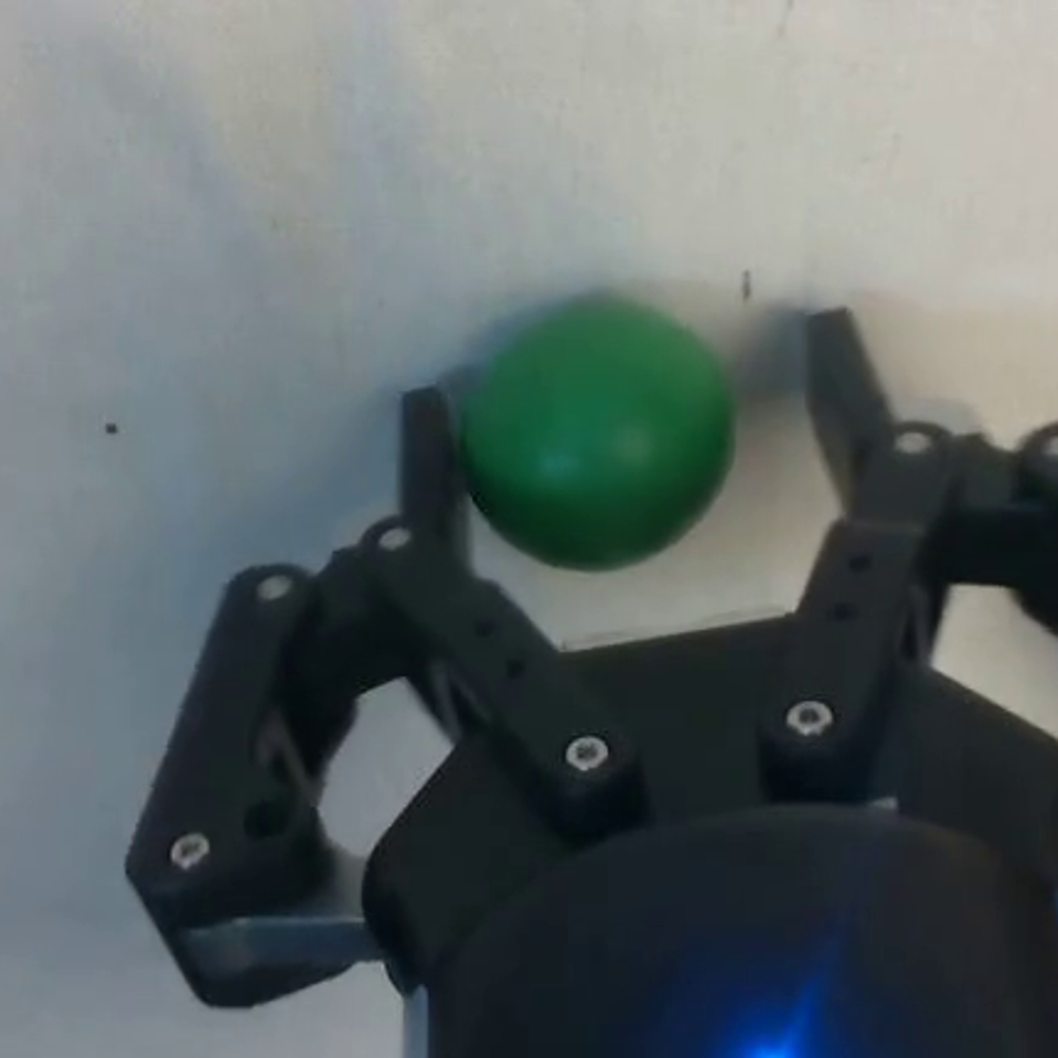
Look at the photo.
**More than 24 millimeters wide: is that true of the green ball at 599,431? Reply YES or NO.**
YES

